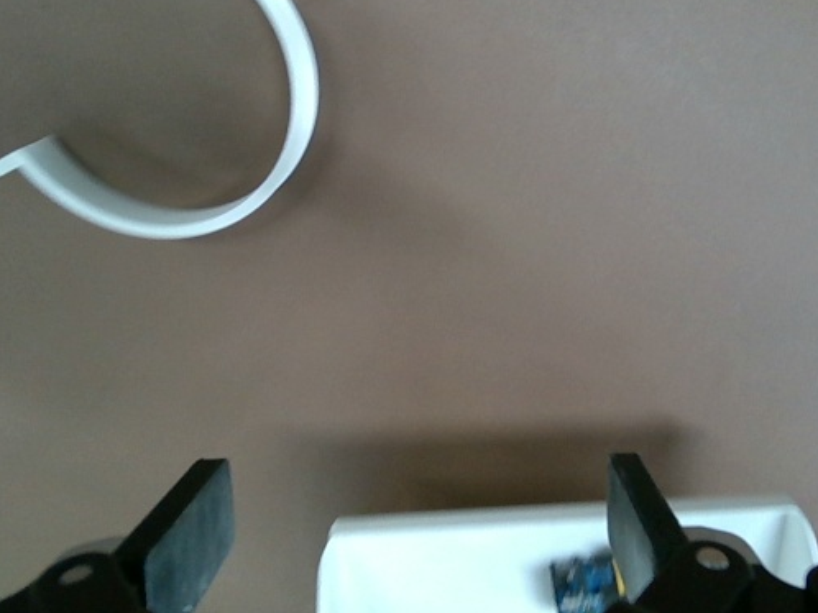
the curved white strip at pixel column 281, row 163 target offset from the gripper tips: 86 mm left; 81 mm up; 178 mm forward
